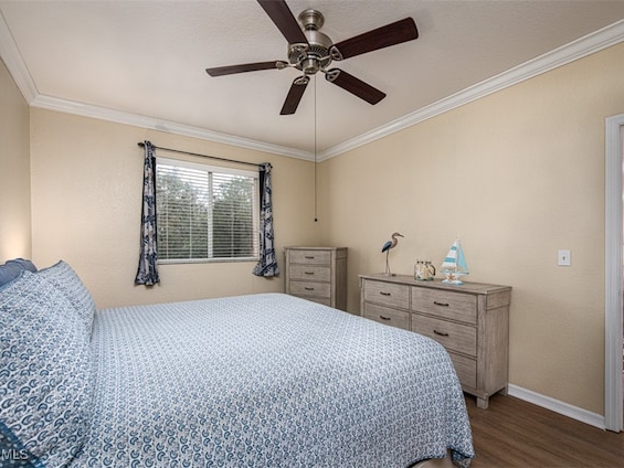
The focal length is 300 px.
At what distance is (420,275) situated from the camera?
291cm

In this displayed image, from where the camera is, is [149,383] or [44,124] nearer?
[149,383]

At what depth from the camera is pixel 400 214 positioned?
349 cm

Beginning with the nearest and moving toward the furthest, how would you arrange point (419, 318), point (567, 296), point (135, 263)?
point (567, 296) < point (419, 318) < point (135, 263)

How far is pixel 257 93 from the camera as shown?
2783mm

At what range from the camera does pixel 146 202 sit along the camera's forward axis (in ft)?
10.6

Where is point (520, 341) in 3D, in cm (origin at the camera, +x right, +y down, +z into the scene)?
(167, 86, 244)

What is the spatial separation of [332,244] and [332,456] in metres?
3.49

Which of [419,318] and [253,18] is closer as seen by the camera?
[253,18]

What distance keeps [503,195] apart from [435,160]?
30.1 inches

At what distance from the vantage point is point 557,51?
7.30 ft

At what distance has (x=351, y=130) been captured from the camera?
3.79m

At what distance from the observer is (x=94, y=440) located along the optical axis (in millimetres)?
825

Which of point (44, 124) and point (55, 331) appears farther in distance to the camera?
point (44, 124)

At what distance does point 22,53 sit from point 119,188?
1312 millimetres

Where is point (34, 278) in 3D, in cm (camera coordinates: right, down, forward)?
(-120, 19, 127)

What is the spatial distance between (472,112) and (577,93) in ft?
2.45

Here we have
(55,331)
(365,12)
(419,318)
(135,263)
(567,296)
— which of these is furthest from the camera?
(135,263)

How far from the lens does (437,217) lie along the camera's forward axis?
3.08m

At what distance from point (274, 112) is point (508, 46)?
2.07 meters

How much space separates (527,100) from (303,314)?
2440mm

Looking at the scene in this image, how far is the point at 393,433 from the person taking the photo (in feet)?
4.11

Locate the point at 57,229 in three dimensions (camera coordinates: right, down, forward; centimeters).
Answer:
(-246, -5, 285)
